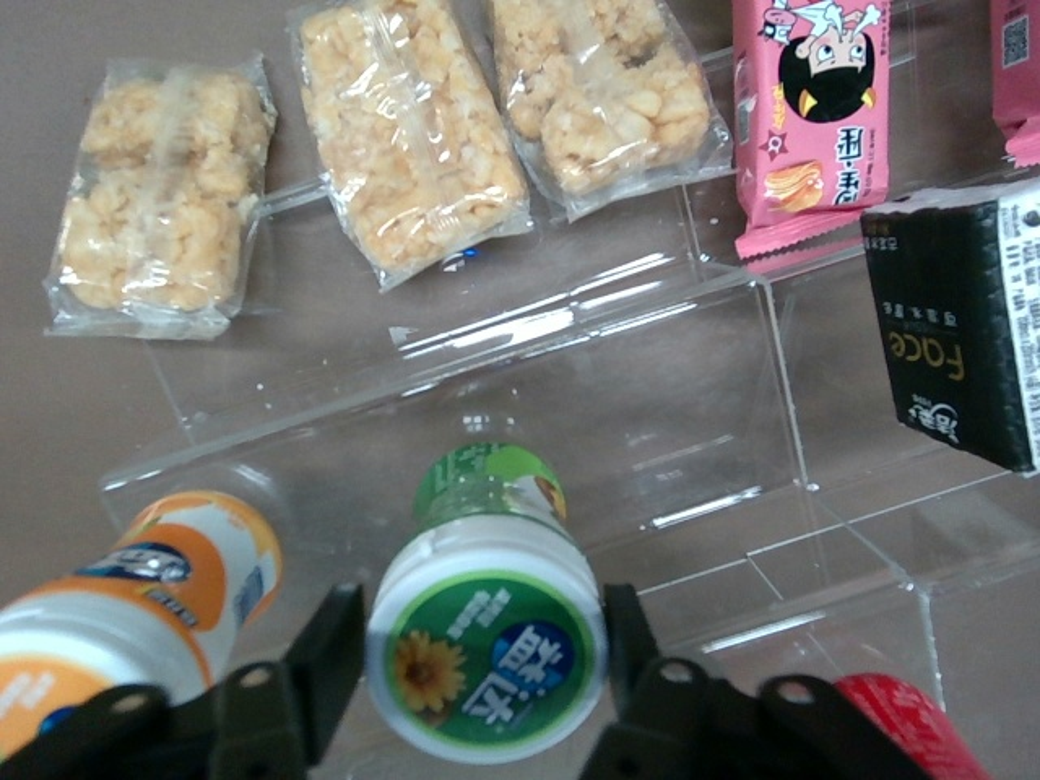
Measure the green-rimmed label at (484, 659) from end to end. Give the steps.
Real span: about 4.6 cm
Opposite edges: (385, 659), (595, 659)
Span in the image = 595 - 385 = 210 px
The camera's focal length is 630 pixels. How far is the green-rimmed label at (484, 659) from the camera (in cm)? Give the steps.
Distance = focal length * real span / span in the image = 630 * 4.6 / 210 = 13.8 cm
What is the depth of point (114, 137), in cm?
23.5
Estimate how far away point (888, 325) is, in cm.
19.6
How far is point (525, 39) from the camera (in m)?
0.236
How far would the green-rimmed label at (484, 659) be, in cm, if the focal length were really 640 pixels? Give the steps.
Distance = focal length * real span / span in the image = 640 * 4.6 / 210 = 14.0 cm
